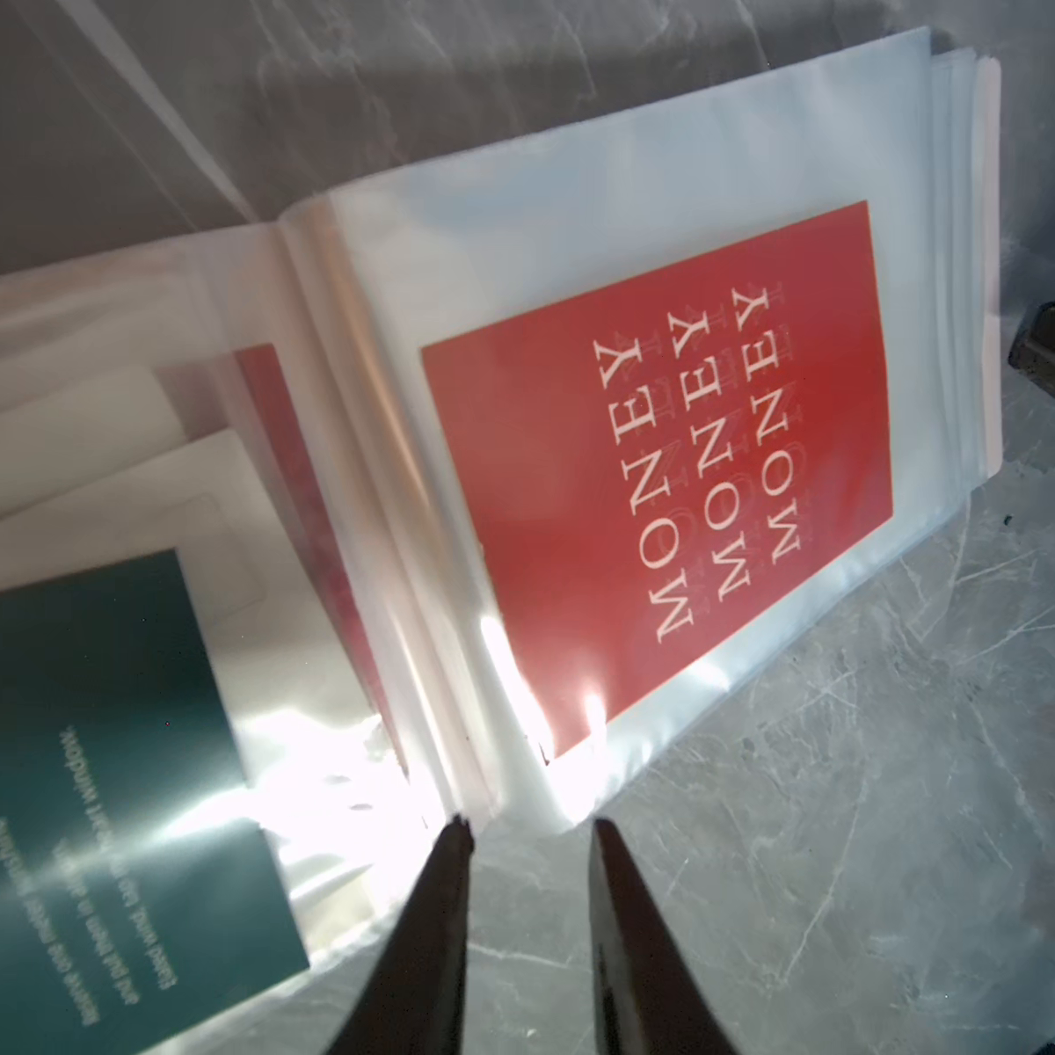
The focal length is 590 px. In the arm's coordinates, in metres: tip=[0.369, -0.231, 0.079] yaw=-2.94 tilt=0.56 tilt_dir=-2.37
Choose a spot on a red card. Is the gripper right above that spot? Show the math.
Red card: pixel (665, 419)
Spot straight below the gripper: (451, 736)
Offset right in the picture ≈ 0.056 m
Offset up in the picture ≈ 0.063 m
Picture right, in the arm's axes = (cos(yaw), sin(yaw)) = (cos(-2.94), sin(-2.94)) = (-0.980, -0.200)
Picture up, in the arm's axes = (-sin(yaw), cos(yaw)) = (0.200, -0.980)
Move = offset right × picture right + offset up × picture up = 0.056 × (-0.980, -0.200) + 0.063 × (0.200, -0.980) = (-0.042, -0.073) m
Goal = tip + move = (0.369, -0.231) + (-0.042, -0.073) = (0.327, -0.304) m
Distance to move = √((-0.042)² + (-0.073)²) = 0.084 m
Lined up (within 0.02 m)? 0.084 ≥ 0.02, so no
